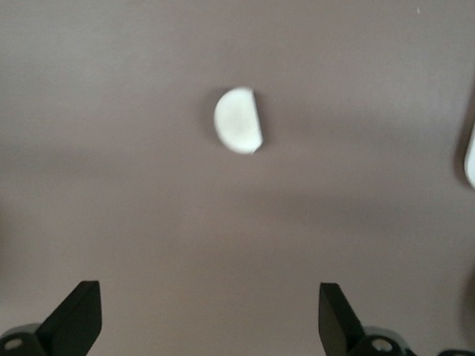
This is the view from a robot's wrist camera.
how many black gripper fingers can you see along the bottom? there are two black gripper fingers.
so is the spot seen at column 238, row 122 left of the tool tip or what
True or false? False
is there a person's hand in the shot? no, no hand in view
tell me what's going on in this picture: a plain grayish-brown surface fills the view, with a white rounded piece that has one flat side sitting above the middle. part of another white thing shows at the right edge. black gripper fingers poke in from the bottom left and bottom right.
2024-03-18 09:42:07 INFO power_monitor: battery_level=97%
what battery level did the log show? 97%
